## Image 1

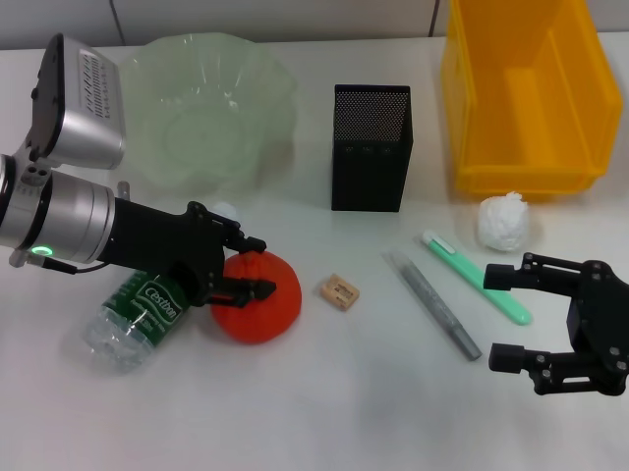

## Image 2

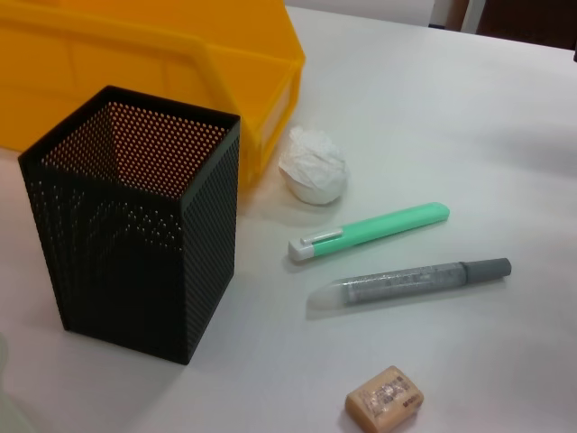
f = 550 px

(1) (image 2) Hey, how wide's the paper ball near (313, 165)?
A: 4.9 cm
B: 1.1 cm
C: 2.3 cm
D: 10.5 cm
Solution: A
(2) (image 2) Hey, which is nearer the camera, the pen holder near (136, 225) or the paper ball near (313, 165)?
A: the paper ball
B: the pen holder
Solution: B
